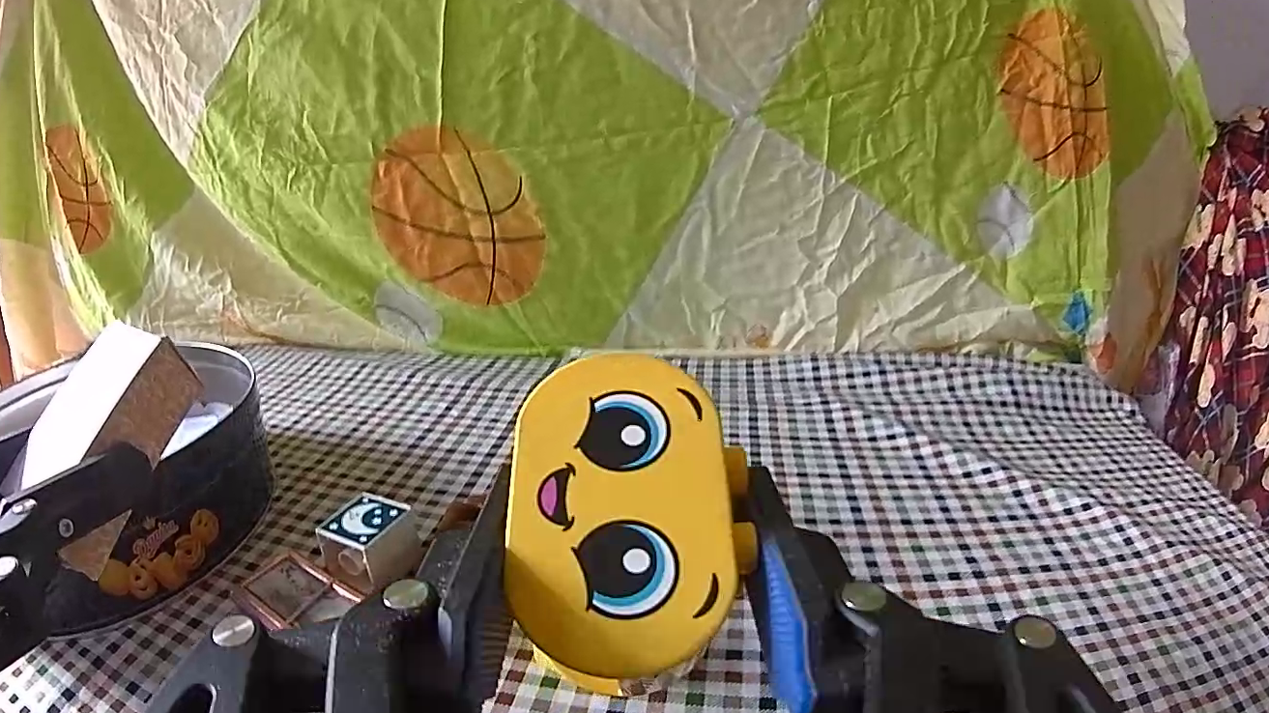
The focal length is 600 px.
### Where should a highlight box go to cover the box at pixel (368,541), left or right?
Left

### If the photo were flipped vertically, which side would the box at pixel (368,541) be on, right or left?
Left

